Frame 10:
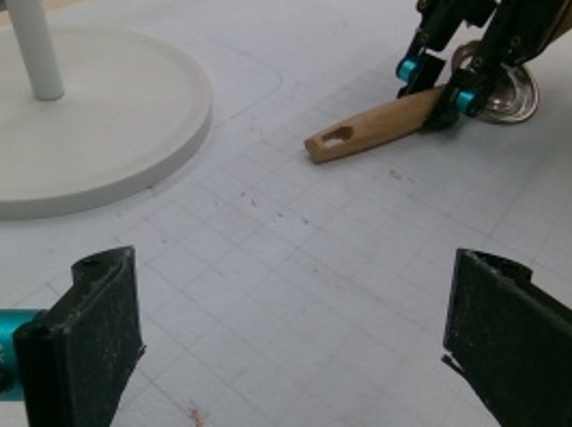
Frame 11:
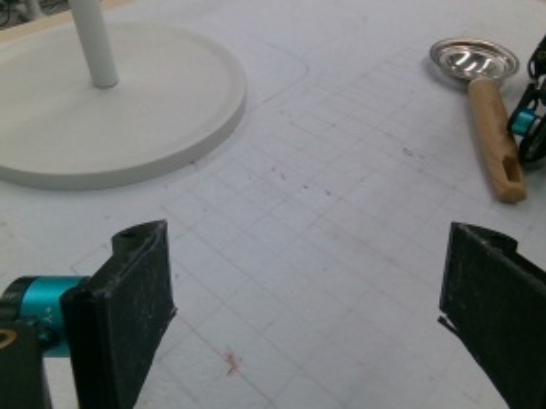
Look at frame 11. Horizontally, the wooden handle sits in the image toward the right.
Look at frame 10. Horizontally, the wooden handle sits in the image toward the right.
